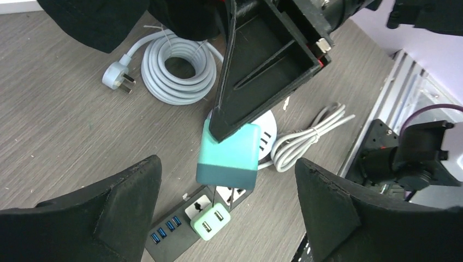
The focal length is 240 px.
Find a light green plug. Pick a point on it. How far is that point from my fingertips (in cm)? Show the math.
Where the fingertips would meet: pixel (227, 160), depth ≈ 14.9 cm
Light green plug: pixel (213, 218), depth ≈ 26.6 cm
Ahead = object depth − fingertip depth = 26.6 − 14.9 = 11.7 cm
Right of the fingertips ≈ -1.8 cm
Down from the fingertips ≈ 7.9 cm
Straight-line distance = √(ahead² + right² + down²) = √(11.7² + (-1.8)² + 7.9²) = 14.2 cm
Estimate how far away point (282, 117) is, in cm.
41.1
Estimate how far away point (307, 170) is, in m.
0.12
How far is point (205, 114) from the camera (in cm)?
37.0
